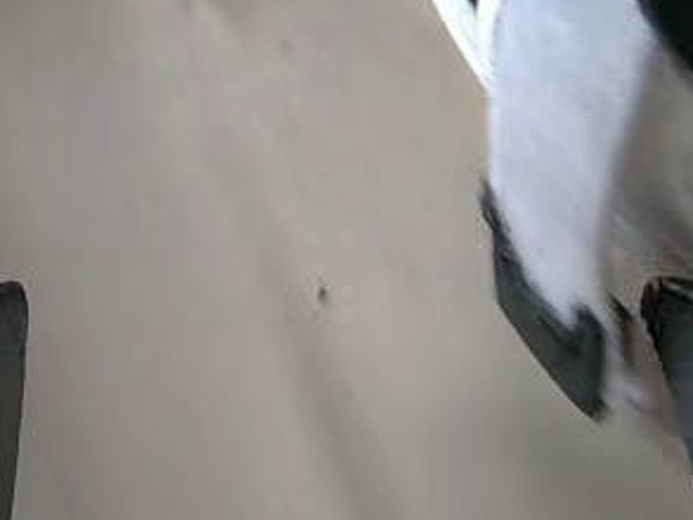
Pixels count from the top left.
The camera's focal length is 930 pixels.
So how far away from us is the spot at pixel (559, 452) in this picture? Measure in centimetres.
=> 12.5 cm
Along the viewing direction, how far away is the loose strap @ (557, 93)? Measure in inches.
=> 3.5 in
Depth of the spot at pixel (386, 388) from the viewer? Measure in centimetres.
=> 13.8 cm
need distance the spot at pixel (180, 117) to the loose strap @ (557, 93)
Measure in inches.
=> 3.8 in
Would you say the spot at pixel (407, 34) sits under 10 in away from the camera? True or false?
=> true
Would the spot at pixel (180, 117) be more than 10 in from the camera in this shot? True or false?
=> false
